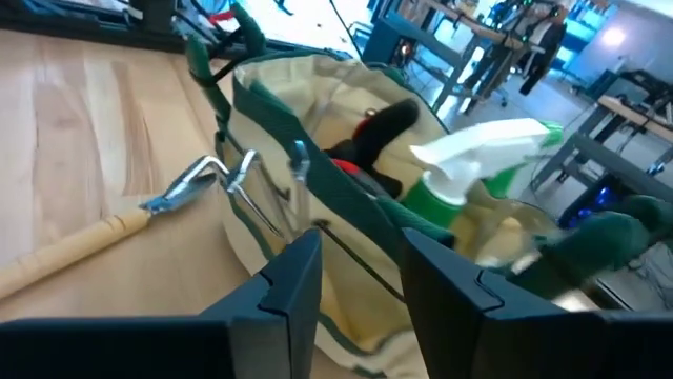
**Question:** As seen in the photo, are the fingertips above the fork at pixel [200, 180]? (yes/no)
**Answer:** No.

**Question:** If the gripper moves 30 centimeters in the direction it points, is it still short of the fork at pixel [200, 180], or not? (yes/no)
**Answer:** No.

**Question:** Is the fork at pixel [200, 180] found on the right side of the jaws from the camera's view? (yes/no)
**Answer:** No.

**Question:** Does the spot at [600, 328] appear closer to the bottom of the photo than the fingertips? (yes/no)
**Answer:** Yes.

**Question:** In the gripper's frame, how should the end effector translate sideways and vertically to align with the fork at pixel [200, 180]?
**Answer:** Left by 12.9 centimeters, then down by 4.3 centimeters.

